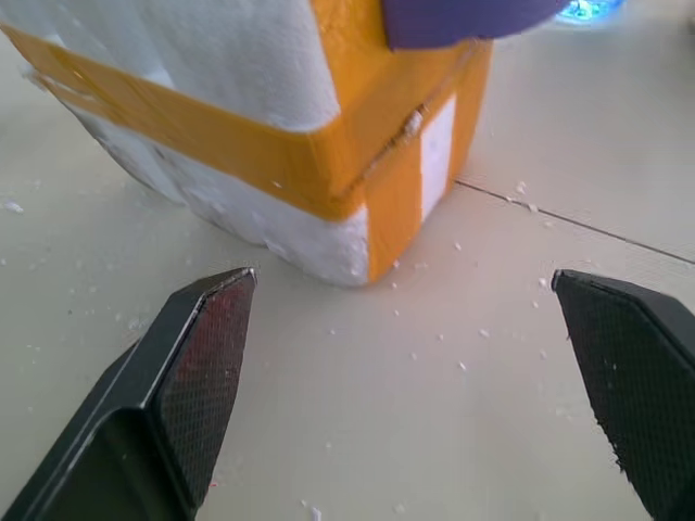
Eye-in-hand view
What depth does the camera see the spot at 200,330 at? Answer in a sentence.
Looking through the camera, the spot at 200,330 is about 0.070 m away.
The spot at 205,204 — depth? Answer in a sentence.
From where the picture was taken, the spot at 205,204 is about 0.274 m away.
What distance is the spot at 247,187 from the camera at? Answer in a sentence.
The image puts the spot at 247,187 at a depth of 0.206 m.
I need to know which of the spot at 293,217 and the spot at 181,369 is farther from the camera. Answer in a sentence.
Given the spot at 293,217 and the spot at 181,369, the farther one from the lens is the spot at 293,217.
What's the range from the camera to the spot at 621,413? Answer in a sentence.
Measured from the camera, the spot at 621,413 is 0.075 m away.
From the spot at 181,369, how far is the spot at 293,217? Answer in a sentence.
The actual distance between the spot at 181,369 and the spot at 293,217 is close to 0.144 m.
